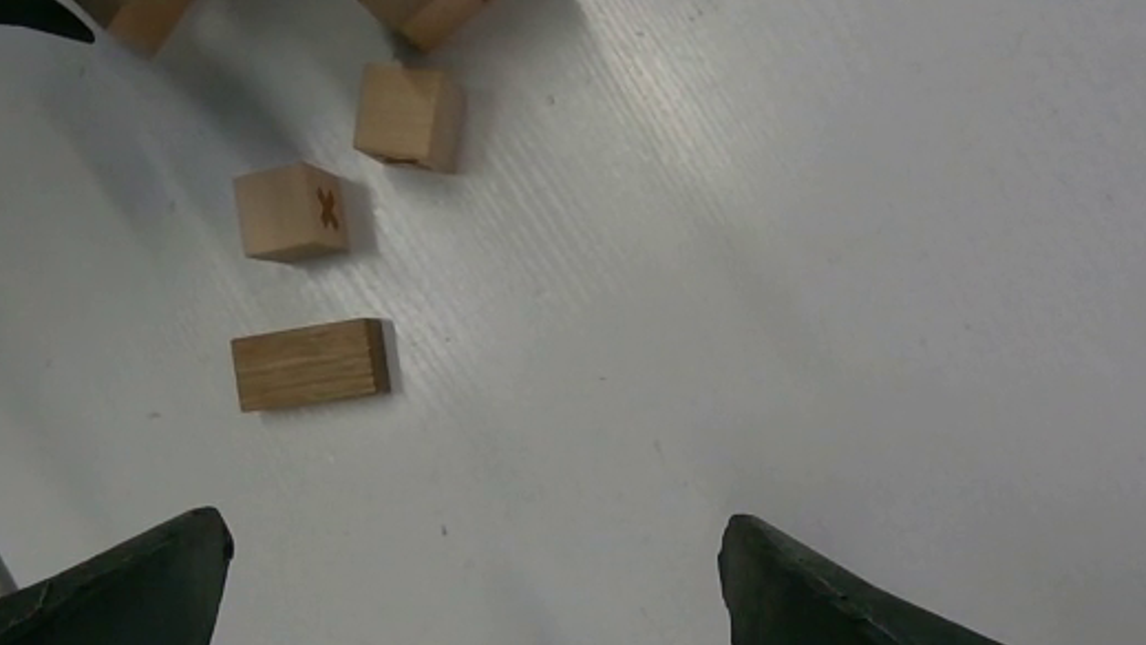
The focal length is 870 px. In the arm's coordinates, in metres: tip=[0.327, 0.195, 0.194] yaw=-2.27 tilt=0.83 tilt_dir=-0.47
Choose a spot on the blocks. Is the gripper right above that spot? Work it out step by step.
Blocks: at (310, 365)
Where the gripper would land: (610, 437)
Offset right in the image: about -0.115 m
Offset up in the image: about 0.028 m
Image right, in the arm's axes = (cos(yaw), sin(yaw)) = (cos(-2.27), sin(-2.27)) = (-0.644, -0.765)
Image up, in the arm's axes = (-sin(yaw), cos(yaw)) = (0.765, -0.644)
Move = offset right * image right + offset up * image up = -0.115 * (-0.644, -0.765) + 0.028 * (0.765, -0.644) = (0.095, 0.070) m
Target = tip + move = (0.327, 0.195) + (0.095, 0.070) = (0.422, 0.265) m
Distance to move = sqrt(0.095^2 + 0.070^2) = 0.118 m
Lined up (within 0.02 m)? 0.118 >= 0.02, so no
